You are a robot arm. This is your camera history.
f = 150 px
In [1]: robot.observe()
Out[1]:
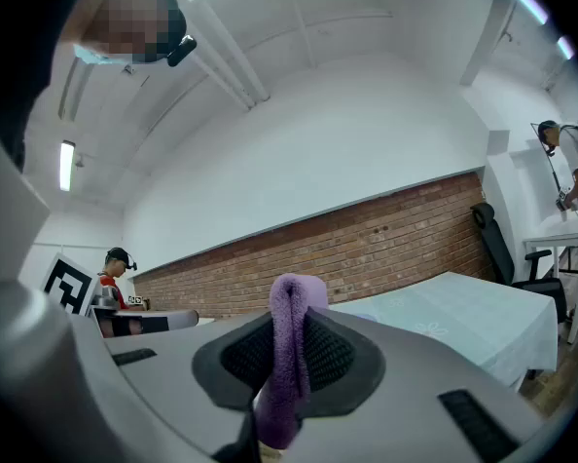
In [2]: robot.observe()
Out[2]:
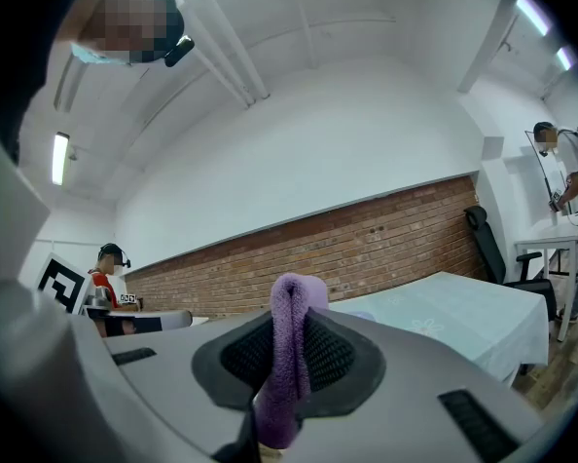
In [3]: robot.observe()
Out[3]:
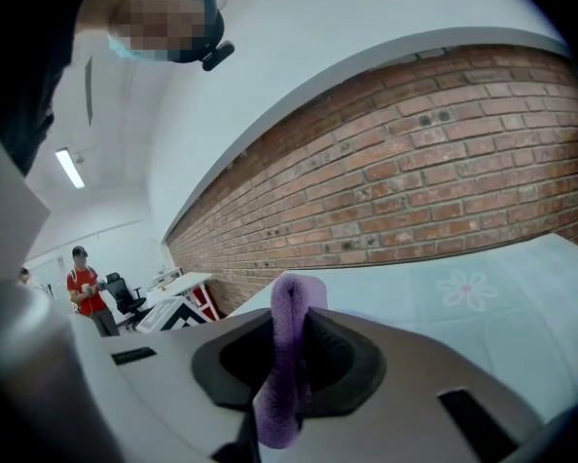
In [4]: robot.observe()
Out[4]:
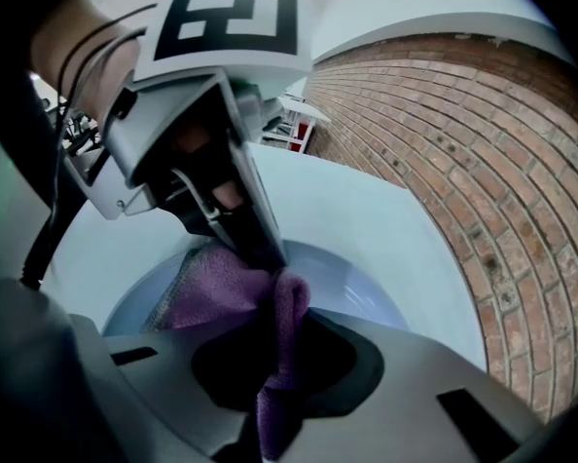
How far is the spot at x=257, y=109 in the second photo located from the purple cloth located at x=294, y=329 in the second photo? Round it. 176cm
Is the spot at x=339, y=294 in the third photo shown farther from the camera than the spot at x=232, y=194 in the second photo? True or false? False
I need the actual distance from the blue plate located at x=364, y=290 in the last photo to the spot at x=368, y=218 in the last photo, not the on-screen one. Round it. 16cm
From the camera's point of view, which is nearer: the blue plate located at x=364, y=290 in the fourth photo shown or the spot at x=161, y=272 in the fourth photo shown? The spot at x=161, y=272 in the fourth photo shown
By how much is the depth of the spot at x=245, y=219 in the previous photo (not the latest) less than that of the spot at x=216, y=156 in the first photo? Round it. 48cm
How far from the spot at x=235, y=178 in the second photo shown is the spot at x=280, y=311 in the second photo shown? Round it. 130cm
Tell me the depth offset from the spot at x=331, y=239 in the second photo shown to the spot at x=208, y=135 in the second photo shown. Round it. 33cm
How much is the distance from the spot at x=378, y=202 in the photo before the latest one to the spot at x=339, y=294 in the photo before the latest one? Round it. 33cm
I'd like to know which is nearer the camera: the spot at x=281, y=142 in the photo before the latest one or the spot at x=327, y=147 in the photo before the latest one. The spot at x=327, y=147 in the photo before the latest one
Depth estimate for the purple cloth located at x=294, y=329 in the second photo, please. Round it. 8cm
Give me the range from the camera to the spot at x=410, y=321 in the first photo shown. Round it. 47cm
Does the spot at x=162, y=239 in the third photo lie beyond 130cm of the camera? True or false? True
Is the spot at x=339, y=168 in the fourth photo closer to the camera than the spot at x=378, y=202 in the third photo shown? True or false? True
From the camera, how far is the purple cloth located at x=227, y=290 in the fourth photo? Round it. 10cm
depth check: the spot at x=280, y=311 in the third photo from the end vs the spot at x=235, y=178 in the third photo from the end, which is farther The spot at x=235, y=178 in the third photo from the end
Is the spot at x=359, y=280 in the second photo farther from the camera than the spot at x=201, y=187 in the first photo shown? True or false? False
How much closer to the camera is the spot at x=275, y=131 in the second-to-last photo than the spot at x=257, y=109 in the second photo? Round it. 63cm
